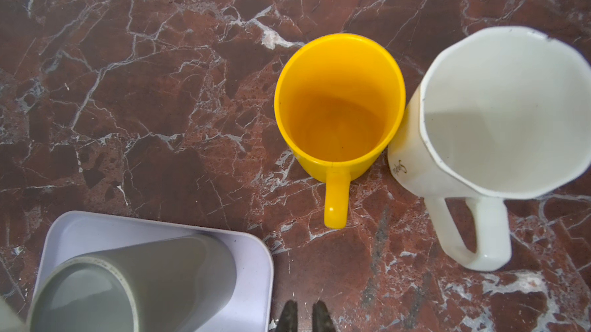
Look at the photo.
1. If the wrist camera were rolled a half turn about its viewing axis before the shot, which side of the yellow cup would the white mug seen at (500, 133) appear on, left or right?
left
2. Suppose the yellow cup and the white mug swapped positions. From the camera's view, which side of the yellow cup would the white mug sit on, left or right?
left
